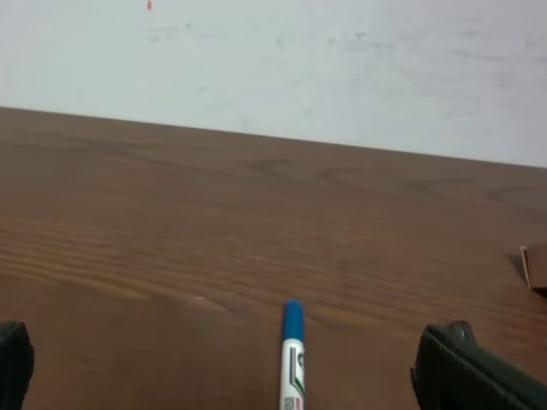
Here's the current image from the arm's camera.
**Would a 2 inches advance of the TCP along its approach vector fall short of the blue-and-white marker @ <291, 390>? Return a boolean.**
True

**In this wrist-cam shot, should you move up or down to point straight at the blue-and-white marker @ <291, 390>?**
Down.

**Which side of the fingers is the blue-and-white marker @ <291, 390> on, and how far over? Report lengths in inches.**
Right 1.7 inches.

